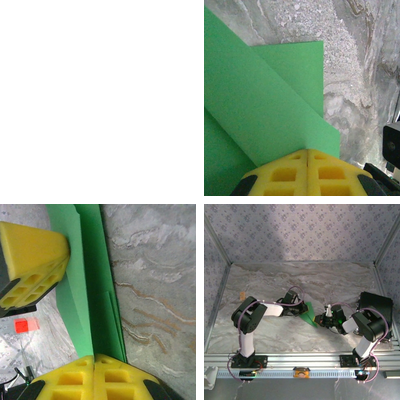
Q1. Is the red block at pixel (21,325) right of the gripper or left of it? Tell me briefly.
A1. Going by the photo, left.

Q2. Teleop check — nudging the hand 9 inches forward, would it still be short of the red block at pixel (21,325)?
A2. yes

